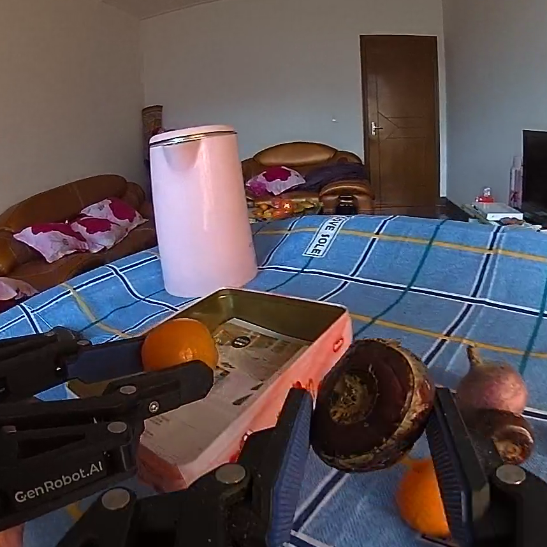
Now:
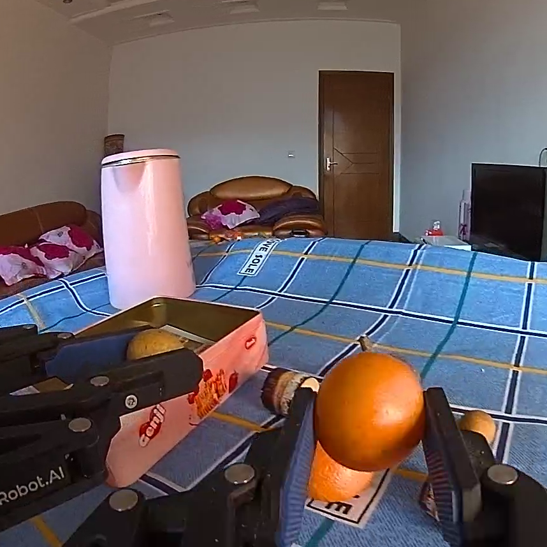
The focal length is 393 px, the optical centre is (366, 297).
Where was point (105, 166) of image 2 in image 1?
[154, 145]
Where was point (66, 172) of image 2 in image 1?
[103, 144]
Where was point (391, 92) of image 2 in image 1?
[434, 55]
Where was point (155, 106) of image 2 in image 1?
[193, 76]
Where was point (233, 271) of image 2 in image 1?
[298, 252]
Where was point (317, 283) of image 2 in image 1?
[393, 267]
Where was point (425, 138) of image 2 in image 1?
[472, 103]
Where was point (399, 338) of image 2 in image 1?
[487, 332]
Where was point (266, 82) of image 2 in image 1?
[306, 48]
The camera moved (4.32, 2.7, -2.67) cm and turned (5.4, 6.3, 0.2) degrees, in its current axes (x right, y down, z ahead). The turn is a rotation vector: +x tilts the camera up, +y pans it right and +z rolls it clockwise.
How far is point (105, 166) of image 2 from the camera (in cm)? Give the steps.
Same point in image 1: (154, 145)
Lens distortion: too large to triangulate
Estimated depth ≈ 42.3 cm
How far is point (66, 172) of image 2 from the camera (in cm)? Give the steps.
Same point in image 1: (103, 144)
Lens distortion: too large to triangulate
Estimated depth ≈ 296.0 cm
